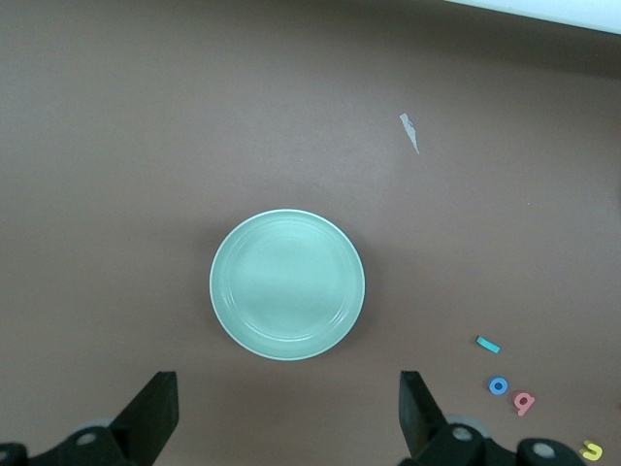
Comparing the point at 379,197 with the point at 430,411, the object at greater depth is the point at 379,197.
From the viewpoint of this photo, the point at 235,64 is 472 mm away.
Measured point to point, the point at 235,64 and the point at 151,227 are 237 mm apart.
